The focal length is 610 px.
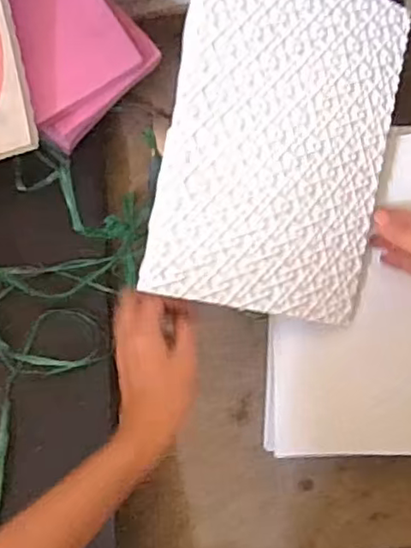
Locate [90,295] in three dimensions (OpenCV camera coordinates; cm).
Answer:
(-10.3, 1.9, 56.6)

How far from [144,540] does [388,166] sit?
39.7cm

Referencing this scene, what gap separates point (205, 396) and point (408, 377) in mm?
186

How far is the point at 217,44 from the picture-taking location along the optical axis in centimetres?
44.8

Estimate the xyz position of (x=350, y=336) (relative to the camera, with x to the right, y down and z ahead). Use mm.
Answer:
(123, 52, 511)

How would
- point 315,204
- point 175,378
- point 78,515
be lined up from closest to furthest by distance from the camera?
point 78,515
point 175,378
point 315,204

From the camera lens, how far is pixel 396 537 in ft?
1.821

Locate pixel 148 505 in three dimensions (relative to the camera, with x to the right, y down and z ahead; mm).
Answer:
(-50, 210, 570)

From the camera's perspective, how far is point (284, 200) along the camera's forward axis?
0.475m

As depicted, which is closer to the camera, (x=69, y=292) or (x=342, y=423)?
(x=342, y=423)

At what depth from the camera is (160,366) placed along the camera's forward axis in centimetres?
43.9

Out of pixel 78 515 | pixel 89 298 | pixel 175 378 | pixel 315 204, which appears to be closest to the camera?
pixel 78 515

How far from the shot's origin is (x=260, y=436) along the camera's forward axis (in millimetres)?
571

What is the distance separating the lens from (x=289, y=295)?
1.596 ft

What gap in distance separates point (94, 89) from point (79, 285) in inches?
6.93

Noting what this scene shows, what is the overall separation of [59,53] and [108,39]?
0.149 feet

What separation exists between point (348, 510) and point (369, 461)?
1.89 inches

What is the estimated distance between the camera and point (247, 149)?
1.514 ft

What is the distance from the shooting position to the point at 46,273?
0.571m

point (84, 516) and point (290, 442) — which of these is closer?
point (84, 516)

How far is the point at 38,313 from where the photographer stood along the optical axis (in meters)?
0.561

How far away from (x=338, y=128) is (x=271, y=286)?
138 millimetres

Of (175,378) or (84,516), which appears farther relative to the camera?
(175,378)
